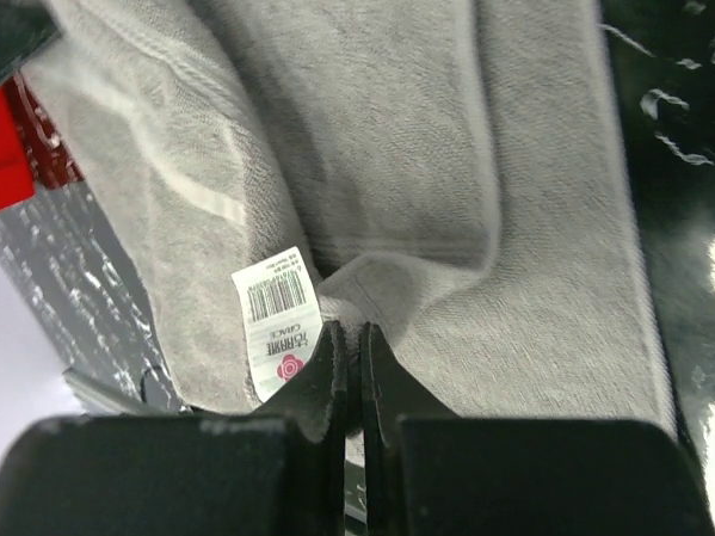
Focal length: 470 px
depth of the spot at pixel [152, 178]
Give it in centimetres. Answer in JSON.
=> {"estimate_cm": 27.8}
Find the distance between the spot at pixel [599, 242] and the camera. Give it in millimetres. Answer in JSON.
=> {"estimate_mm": 150}
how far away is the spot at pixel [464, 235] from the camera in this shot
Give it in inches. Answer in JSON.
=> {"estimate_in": 7.0}
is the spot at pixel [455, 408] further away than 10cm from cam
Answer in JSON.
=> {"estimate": true}
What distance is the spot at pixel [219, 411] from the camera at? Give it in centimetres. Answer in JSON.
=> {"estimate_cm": 36.5}
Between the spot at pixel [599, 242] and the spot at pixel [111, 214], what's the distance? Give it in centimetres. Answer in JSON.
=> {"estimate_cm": 32.2}
